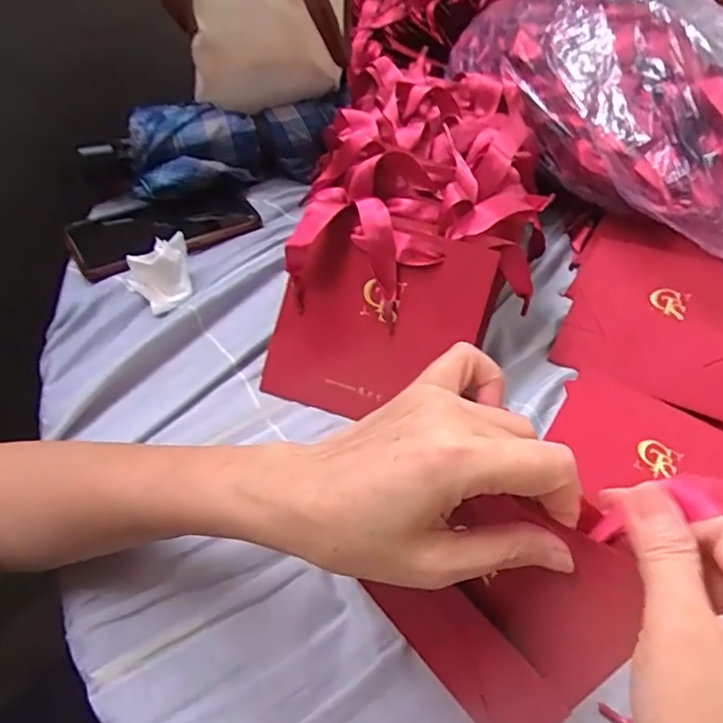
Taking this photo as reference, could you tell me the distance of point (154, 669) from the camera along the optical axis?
29.4 cm

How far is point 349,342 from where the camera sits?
406mm

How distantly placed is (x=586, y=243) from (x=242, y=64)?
0.373m

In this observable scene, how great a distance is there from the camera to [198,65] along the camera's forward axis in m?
0.549

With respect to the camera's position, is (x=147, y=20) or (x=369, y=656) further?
(x=147, y=20)

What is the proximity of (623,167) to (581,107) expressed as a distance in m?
0.060

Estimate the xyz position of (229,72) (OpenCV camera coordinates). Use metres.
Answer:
(-0.130, -0.285, 0.556)

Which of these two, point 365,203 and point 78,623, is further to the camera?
point 365,203

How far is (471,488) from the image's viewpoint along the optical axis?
19.8cm

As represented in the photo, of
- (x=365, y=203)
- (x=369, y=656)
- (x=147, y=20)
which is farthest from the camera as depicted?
(x=147, y=20)

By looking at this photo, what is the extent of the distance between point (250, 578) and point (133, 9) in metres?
0.657

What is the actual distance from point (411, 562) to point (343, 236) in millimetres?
247

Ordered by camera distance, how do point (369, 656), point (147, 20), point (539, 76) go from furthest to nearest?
point (147, 20), point (539, 76), point (369, 656)

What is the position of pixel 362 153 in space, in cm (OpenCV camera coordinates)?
(0.1, -15.6, 42.4)

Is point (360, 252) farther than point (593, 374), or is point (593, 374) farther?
point (593, 374)

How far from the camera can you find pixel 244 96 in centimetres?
58.9

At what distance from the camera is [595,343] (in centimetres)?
45.2

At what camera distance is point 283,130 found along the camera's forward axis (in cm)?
55.8

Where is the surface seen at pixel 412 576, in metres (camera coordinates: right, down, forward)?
(0.019, 0.079, 0.208)

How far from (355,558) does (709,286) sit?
409mm

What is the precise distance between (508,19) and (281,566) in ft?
1.799

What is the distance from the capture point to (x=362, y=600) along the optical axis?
32.1cm

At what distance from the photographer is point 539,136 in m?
0.516
